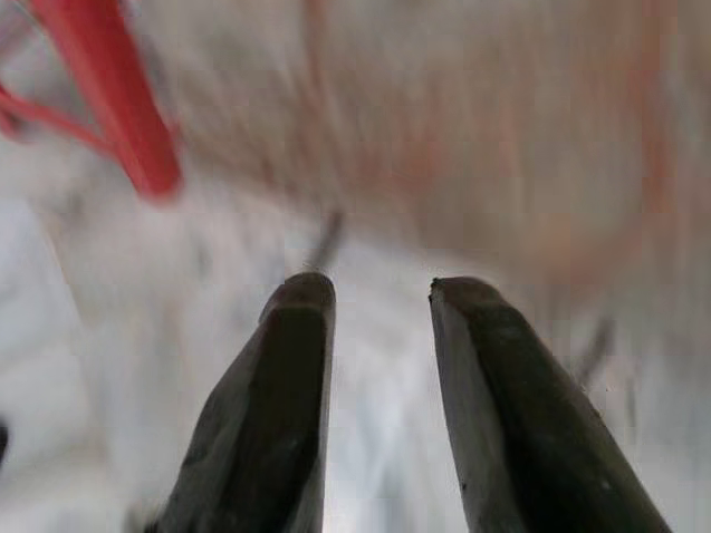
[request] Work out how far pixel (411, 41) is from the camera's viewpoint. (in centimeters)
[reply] about 32.1 cm
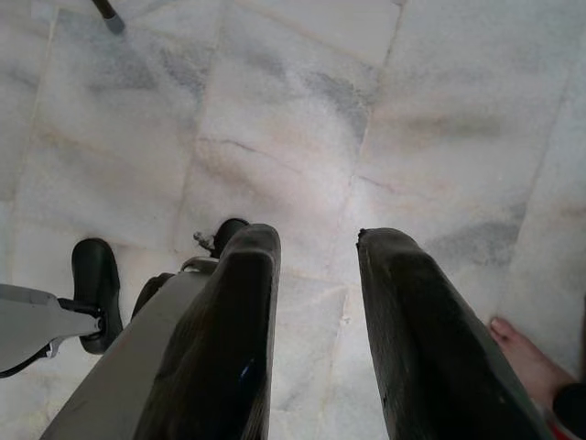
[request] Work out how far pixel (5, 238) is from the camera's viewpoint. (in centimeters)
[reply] about 63.6 cm
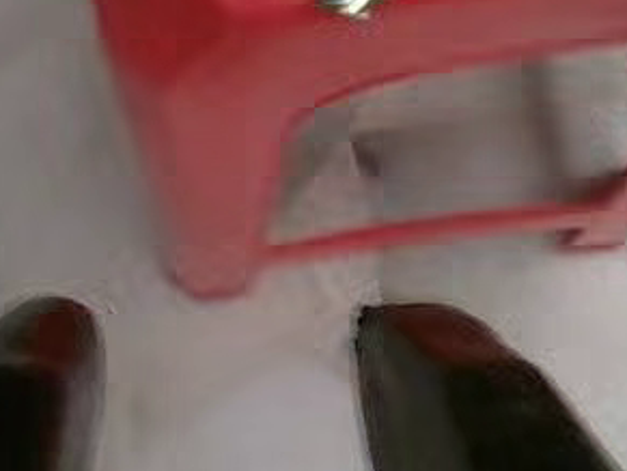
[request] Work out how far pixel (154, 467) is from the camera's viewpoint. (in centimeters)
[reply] about 64.1 cm
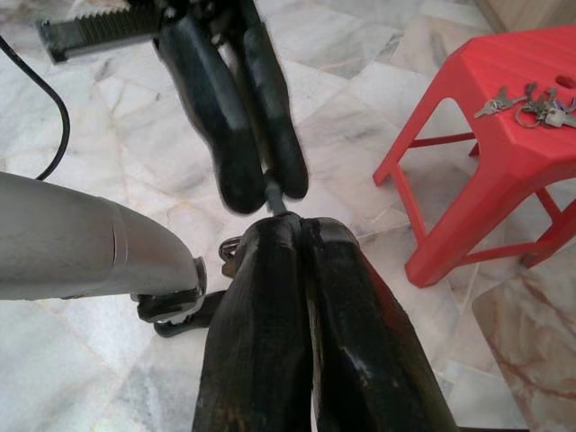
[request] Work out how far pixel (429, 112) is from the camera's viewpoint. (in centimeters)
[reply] about 71.6 cm
